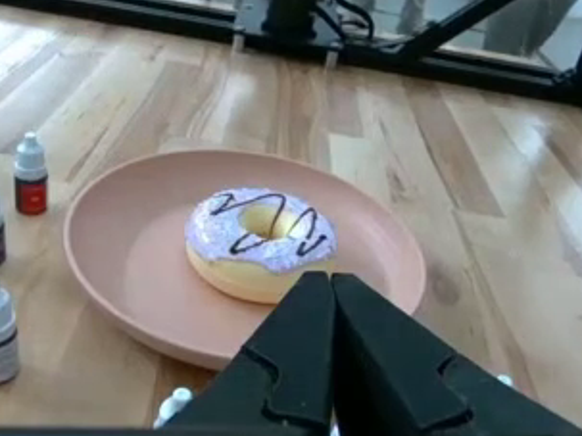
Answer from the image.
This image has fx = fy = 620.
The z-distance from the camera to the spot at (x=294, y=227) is 336 millimetres.
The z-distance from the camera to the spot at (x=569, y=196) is 508 millimetres.
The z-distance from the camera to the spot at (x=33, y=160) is 351 millimetres.
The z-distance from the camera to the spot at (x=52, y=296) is 309 millimetres.
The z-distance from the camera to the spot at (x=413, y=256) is 347 millimetres.
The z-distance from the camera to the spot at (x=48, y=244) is 344 millimetres.
